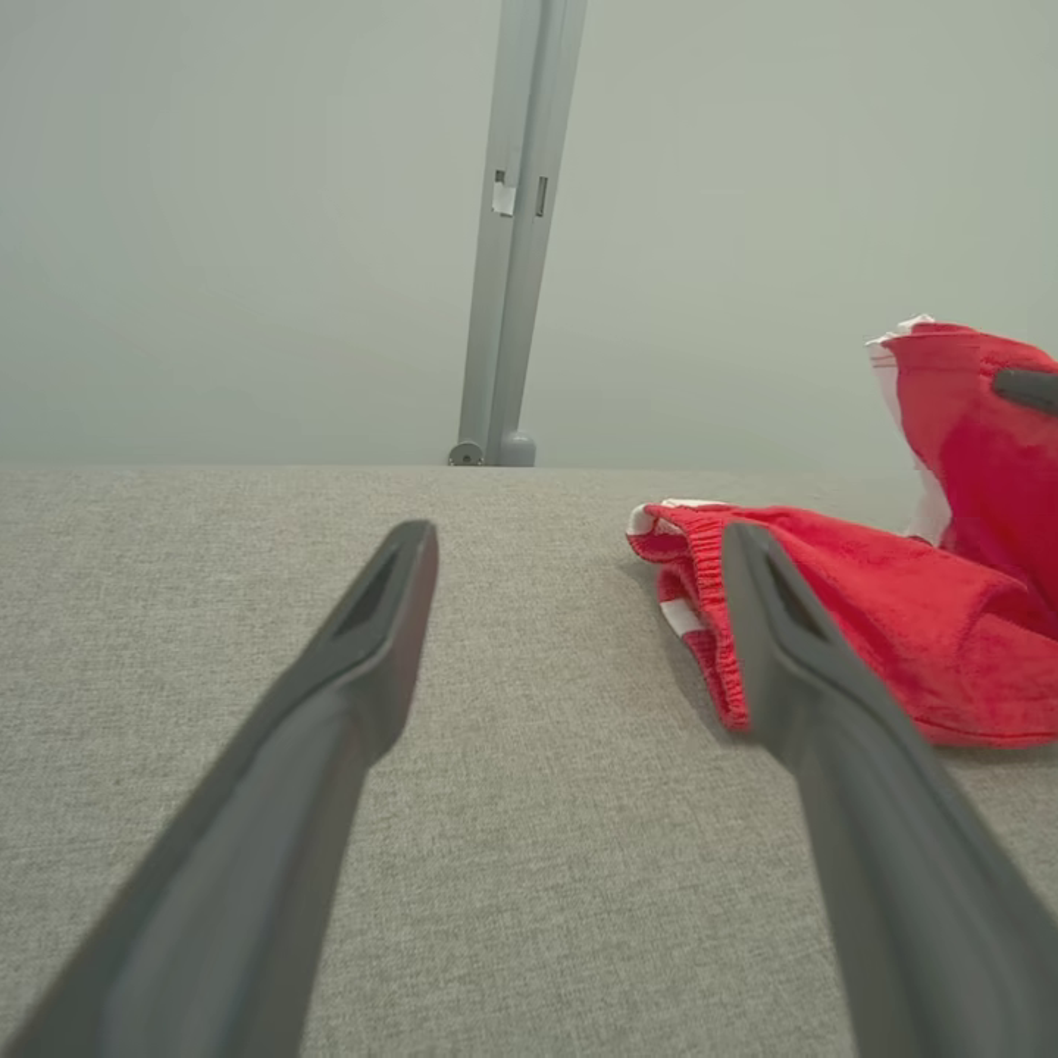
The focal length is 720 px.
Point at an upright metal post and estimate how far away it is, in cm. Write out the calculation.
Location: (513, 222)
Edge pixels: (477, 228), (549, 236)
Size in pixels = sqrt((549 - 477)^2 + (236 - 228)^2) = 72 px
Real size: about 6.9 cm
Distance = focal length * real size / size in pixels = 720 * 6.9 / 72 = 69.0 cm
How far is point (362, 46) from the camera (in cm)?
56.3
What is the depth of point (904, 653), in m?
0.272
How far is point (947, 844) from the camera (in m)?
0.062
